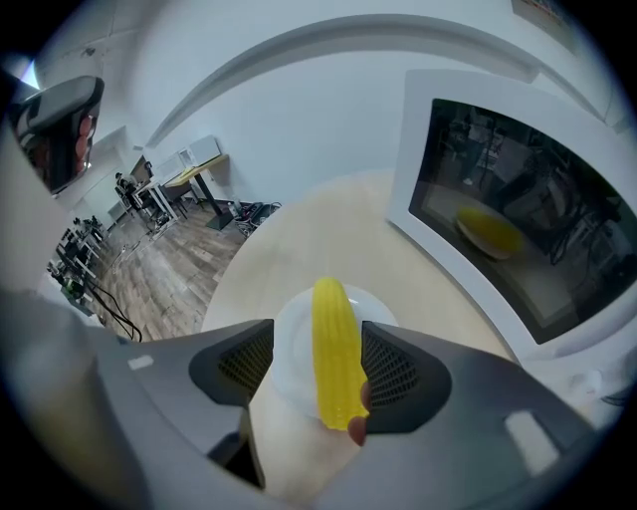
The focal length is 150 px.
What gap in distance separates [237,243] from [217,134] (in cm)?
118.1

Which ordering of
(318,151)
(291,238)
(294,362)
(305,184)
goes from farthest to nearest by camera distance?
(305,184), (318,151), (291,238), (294,362)

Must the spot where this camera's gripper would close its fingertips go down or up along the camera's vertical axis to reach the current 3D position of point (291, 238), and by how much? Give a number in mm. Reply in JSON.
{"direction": "up", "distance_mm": 73}

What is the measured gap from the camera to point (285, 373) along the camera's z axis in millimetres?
139

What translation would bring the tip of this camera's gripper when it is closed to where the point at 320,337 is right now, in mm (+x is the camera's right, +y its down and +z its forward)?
(10, 41, 40)

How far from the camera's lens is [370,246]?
9.91 inches

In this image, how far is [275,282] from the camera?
0.736ft

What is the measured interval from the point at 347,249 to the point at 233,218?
1.86 meters

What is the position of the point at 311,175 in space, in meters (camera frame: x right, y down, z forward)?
(-0.063, -0.614, 1.187)

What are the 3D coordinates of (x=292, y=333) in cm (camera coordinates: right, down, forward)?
(-3.3, 10.4, 17.0)

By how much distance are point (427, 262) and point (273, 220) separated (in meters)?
0.32

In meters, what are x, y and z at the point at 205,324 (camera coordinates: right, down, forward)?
(-0.173, 0.115, 0.183)

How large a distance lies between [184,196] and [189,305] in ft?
9.20

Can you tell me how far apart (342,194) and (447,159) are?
0.27 meters

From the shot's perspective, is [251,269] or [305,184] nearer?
[251,269]

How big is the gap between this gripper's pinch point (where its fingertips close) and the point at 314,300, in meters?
0.08

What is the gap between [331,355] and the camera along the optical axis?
0.431 feet

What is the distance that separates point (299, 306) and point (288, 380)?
9.0 cm

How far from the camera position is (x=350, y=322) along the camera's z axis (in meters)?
0.15

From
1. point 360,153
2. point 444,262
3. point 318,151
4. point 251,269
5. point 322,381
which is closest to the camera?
point 322,381

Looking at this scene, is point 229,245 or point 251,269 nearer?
point 251,269

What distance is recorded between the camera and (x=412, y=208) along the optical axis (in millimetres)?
211

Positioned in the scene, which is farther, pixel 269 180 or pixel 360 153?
pixel 269 180

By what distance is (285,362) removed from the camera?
147 millimetres

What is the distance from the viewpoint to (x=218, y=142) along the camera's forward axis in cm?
123.4

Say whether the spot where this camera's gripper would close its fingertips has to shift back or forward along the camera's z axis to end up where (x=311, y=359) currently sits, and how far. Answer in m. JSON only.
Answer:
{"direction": "forward", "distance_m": 0.043}

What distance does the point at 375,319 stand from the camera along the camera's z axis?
16.7 cm
